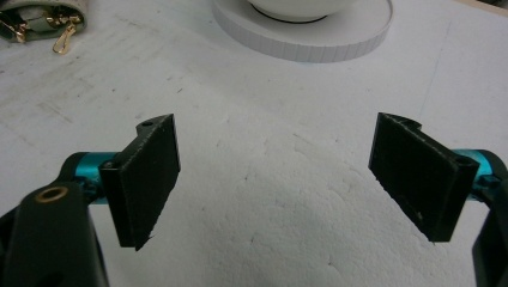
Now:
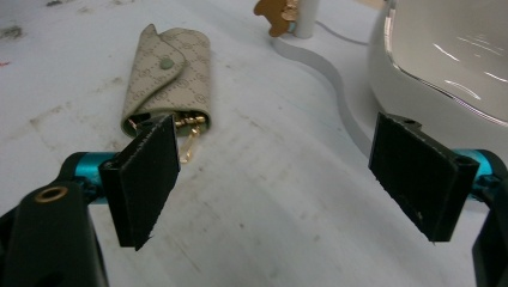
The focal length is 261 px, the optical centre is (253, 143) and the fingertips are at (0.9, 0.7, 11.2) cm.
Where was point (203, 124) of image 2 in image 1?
[79, 24]
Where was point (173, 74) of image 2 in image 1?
out of view
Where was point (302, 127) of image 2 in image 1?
[177, 22]
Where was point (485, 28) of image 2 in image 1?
out of view
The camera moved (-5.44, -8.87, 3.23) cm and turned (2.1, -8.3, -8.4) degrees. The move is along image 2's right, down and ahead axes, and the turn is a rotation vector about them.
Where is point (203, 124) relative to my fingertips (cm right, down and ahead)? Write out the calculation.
Match in image 1: (79, 24)
Lens distortion: small
With the camera's turn undone = (79, 24) rotated by (-2.1, 8.3, 8.4) degrees = (148, 24)
Shift in y = 24 - 124 = -100 px
Pixels from centre = 24 - 143 = -119 px
Depth = (focal length * move down - pixels from centre * move ahead) / shift = (261 * (-8.87) - (-119) * 3.23) / (-100) = (-2315.07 - (-384.37)) / (-100) = -1930.7 / (-100) = 19.3 cm
Right of the camera = (x - centre x) * depth / focal length = (203 - 253) * 19.3 / 261 = -3.7 cm
Down from the camera = (y - centre y) * depth / focal length = (124 - 143) * 19.3 / 261 = -1.4 cm
From the fingertips = (right, down, depth) - fingertips = (-3.7, -1.4, 19.3) - (0.9, 0.7, 11.2) = (-4.6, -2.1, 8.1) cm
Between the fingers? no
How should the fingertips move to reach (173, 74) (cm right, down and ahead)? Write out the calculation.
Match in image 1: out of view, so can't triangulate
Estimated depth: about 18.3 cm
Right of the camera = (x - centre x) * depth / focal length = (173 - 253) * 18.3 / 261 = -5.6 cm
Down from the camera = (y - centre y) * depth / focal length = (74 - 143) * 18.3 / 261 = -4.8 cm
From the fingertips = (right, down, depth) - fingertips = (-5.6, -4.8, 18.3) - (0.9, 0.7, 11.2) = (-6.5, -5.5, 7.1) cm
Between the fingers? no
